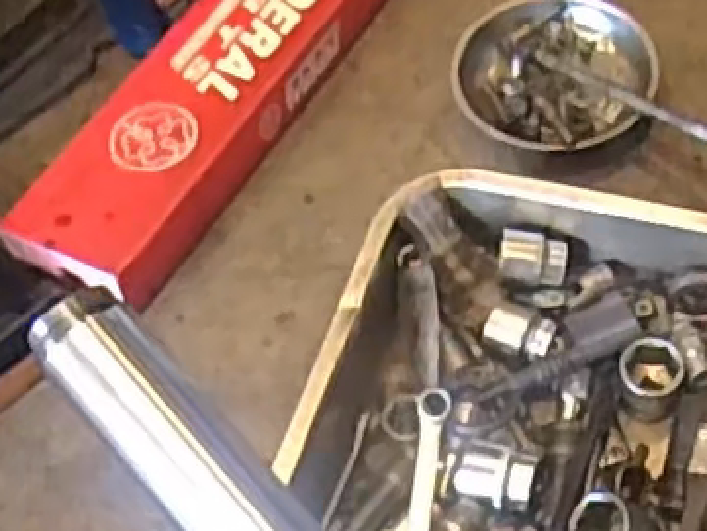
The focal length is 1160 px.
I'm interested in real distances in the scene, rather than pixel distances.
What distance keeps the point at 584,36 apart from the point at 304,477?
1.334 feet

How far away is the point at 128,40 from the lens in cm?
95.1

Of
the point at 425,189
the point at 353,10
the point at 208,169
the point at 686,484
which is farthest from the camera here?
the point at 353,10

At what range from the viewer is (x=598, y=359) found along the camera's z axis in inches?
28.19

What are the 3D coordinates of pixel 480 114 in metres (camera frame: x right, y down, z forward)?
(0.094, -0.111, 0.855)

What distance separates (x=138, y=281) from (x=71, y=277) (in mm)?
41

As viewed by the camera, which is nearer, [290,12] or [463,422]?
[463,422]

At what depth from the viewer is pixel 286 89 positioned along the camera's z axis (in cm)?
89.0

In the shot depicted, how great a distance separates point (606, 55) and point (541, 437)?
321mm

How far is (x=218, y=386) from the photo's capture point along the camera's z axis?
77.7cm

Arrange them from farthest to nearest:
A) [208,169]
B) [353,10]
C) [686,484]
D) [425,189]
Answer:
[353,10]
[208,169]
[425,189]
[686,484]

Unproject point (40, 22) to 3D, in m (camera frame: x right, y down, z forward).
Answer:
(-0.240, -0.189, 0.979)

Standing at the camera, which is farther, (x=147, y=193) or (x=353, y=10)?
(x=353, y=10)

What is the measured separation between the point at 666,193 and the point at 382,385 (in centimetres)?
25.7

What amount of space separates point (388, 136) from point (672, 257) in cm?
24.8

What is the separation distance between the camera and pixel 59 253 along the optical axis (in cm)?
80.4

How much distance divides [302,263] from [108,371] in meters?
0.538

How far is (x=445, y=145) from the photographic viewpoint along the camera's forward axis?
86.7cm

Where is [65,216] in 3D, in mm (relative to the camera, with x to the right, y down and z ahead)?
(-187, -31, 817)

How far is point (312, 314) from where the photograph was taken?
31.83 inches

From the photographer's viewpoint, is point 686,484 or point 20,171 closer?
point 686,484

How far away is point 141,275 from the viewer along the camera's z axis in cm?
81.4

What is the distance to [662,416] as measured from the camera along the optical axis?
711 millimetres
